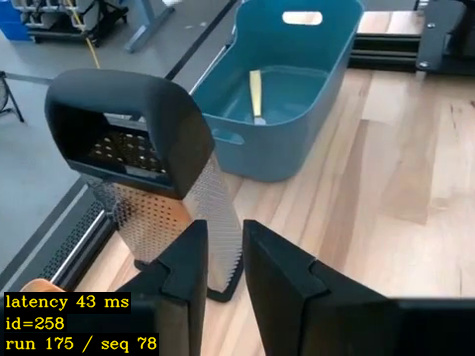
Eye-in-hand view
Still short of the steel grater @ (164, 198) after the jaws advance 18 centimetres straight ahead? no
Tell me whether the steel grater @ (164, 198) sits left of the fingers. yes
